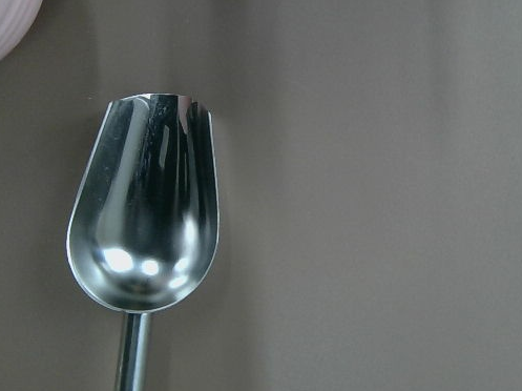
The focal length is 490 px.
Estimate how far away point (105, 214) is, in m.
0.322
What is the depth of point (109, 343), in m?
0.361
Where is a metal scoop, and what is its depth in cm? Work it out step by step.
Position in the image: (143, 231)
Edge pixels: (68, 243), (200, 280)
Size in the image = sqrt((200 - 68)^2 + (280 - 243)^2) = 137 px
Real size ≈ 9.0 cm
Distance = focal length * real size / size in the image = 490 * 9.0 / 137 = 32.2 cm
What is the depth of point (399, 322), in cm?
35.8
